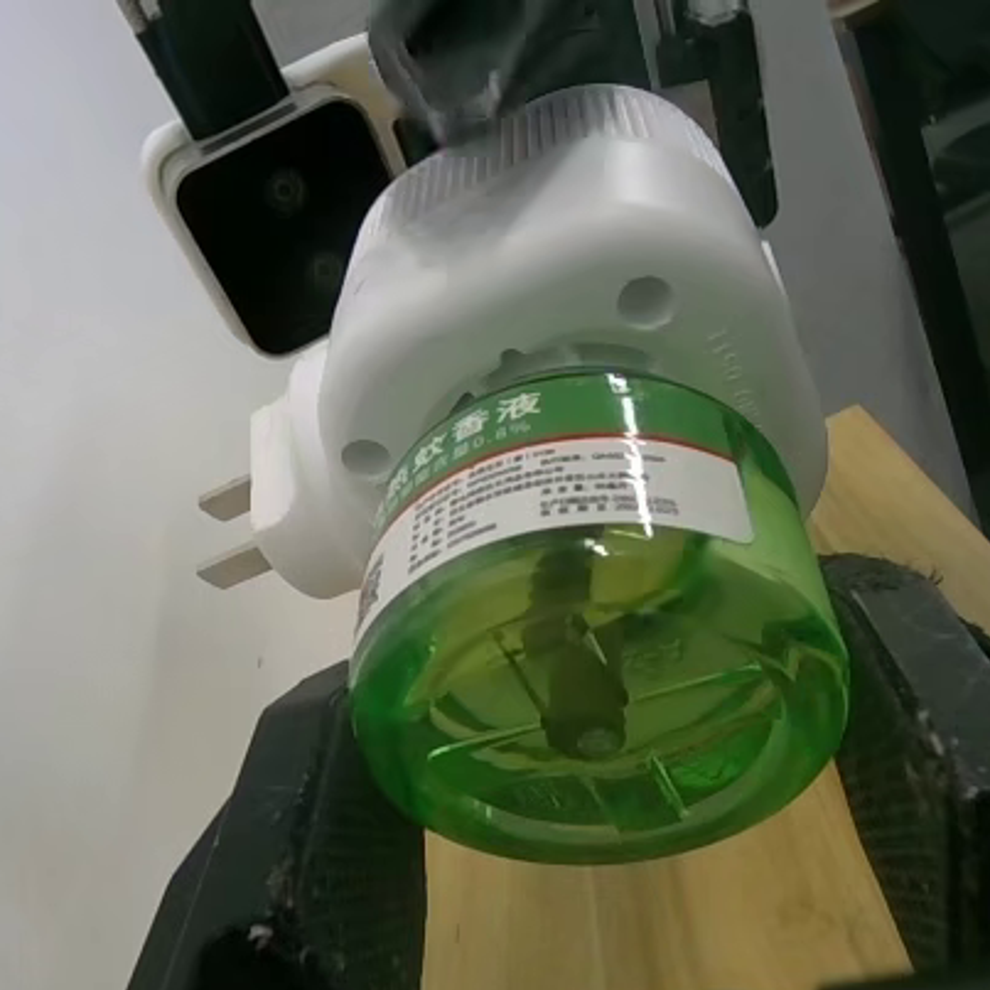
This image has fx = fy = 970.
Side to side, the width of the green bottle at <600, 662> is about 0.04 m.
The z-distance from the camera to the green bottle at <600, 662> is 0.08 m.
